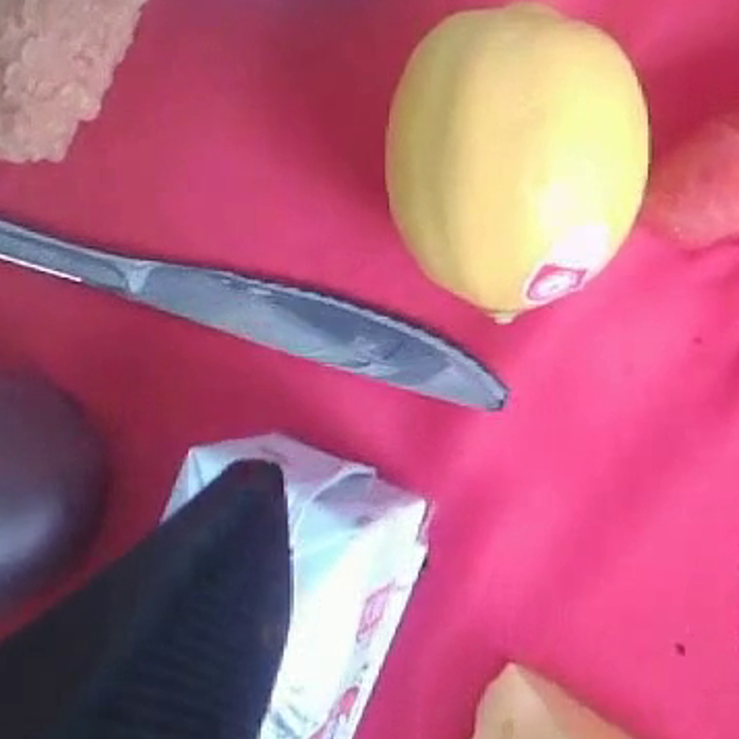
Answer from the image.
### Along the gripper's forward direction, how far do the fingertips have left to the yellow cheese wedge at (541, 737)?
Estimated 7 cm.

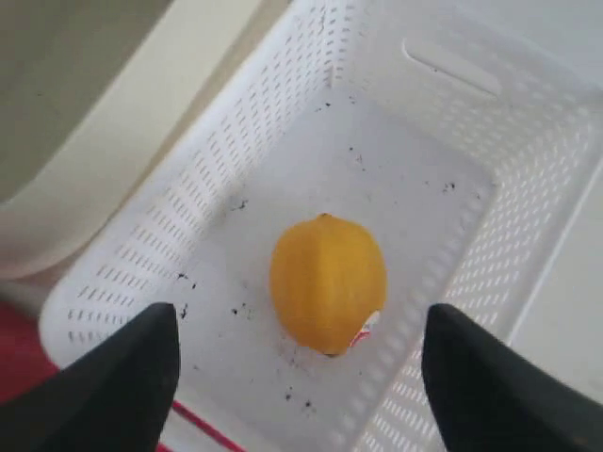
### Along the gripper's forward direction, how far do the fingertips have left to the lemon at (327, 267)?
Estimated 9 cm.

